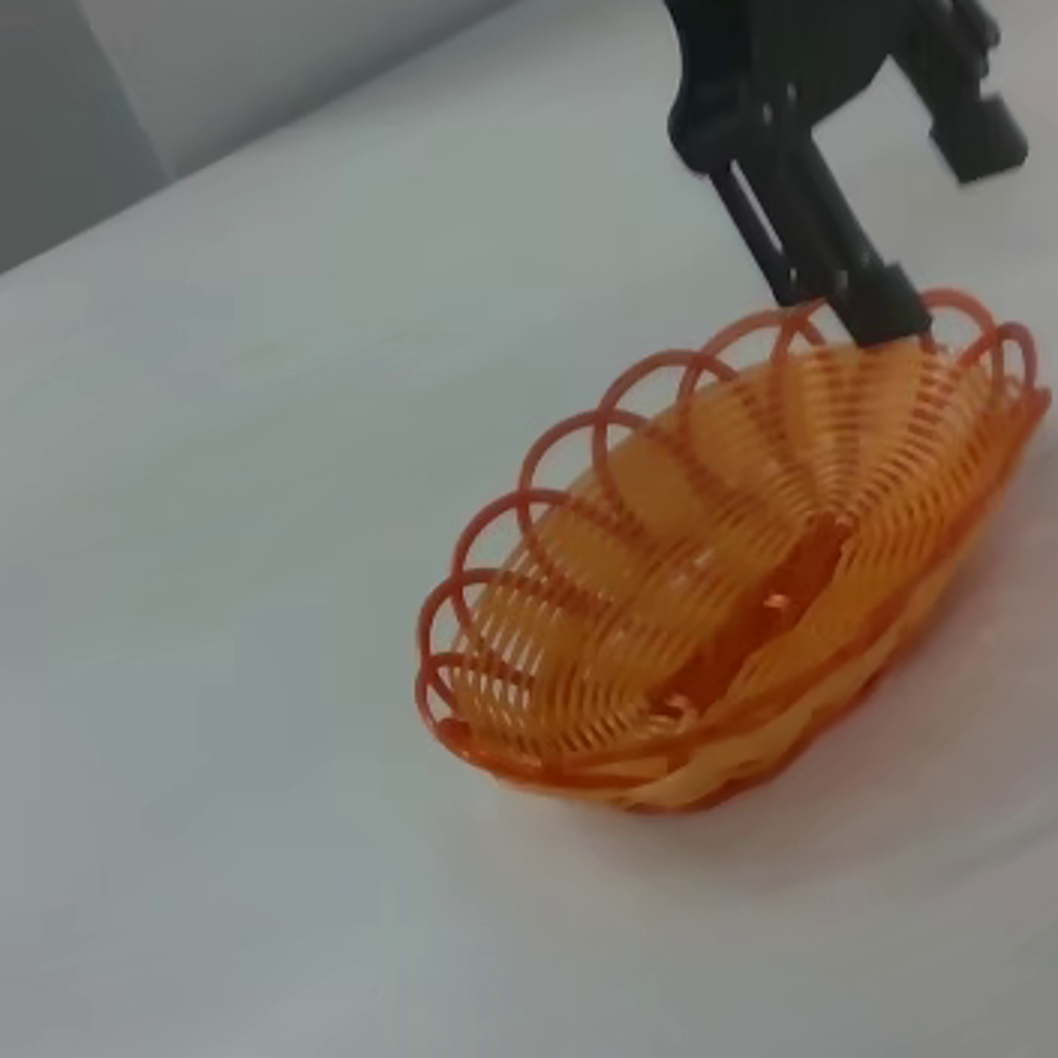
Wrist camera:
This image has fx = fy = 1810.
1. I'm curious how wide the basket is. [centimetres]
15.4
